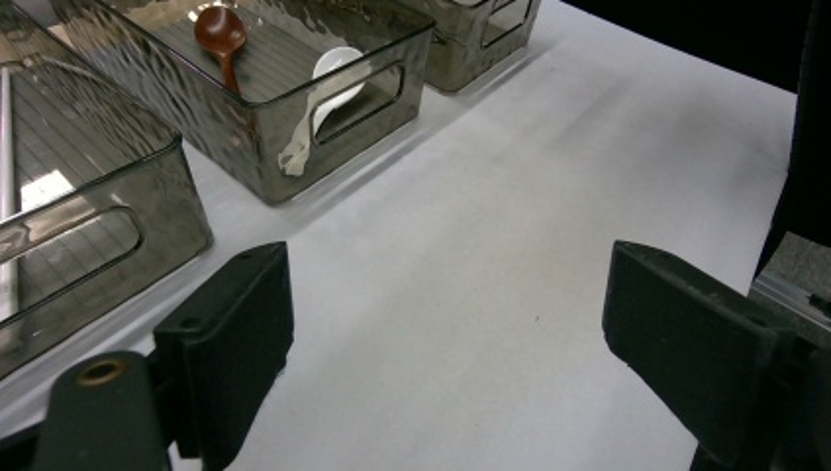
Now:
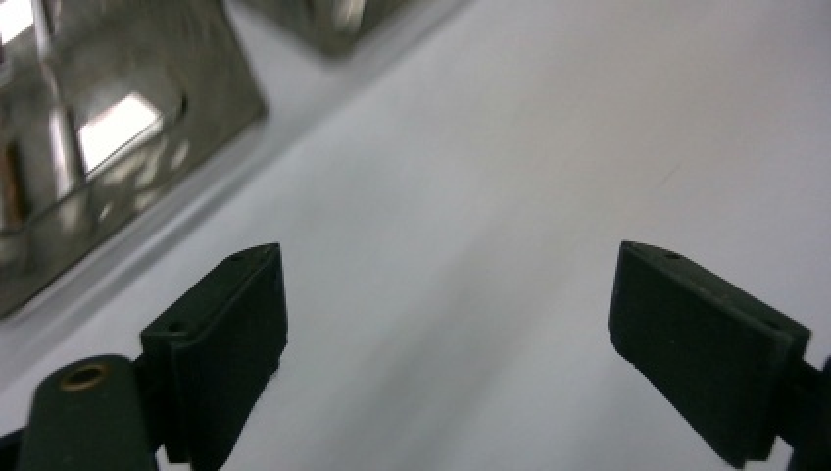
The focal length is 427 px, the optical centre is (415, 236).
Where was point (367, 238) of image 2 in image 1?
[288, 364]
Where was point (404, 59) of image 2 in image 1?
[335, 208]
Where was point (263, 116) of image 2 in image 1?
[208, 249]
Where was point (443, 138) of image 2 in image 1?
[361, 278]
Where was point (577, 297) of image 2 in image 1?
[461, 421]
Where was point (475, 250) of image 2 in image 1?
[380, 377]
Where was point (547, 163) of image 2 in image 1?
[444, 304]
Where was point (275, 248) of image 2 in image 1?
on the gripper
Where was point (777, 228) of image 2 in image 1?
[613, 365]
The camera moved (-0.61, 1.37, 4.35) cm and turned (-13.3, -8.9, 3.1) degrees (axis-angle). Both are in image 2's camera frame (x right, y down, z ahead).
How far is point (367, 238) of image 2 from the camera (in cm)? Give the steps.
Same point in image 1: (288, 364)
Lens distortion: small
Corrected for the turn = (288, 364) rotated by (13.3, 8.9, -3.1) degrees = (365, 263)
Disparity in y = 263 − 238 = 25 px
Pixels from centre = 263 − 236 = 27 px
Depth = (focal length × move down − pixels from centre × move ahead) ÷ disparity = (427 × 1.37 − 27 × 4.35) ÷ 25 = (584.99 − 117.45) ÷ 25 = 467.54 ÷ 25 = 18.7 cm
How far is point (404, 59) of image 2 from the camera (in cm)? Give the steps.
Same point in image 1: (335, 208)
Lens distortion: small
Corrected for the turn = (335, 208) rotated by (13.3, 8.9, -3.1) degrees = (396, 109)
Disparity in y = 109 − 59 = 50 px
Pixels from centre = 109 − 236 = -127 px
Depth = (focal length × move down − pixels from centre × move ahead) ÷ disparity = (427 × 1.37 − (-127) × 4.35) ÷ 50 = (584.99 − (-552.45)) ÷ 50 = 1137.44 ÷ 50 = 22.7 cm
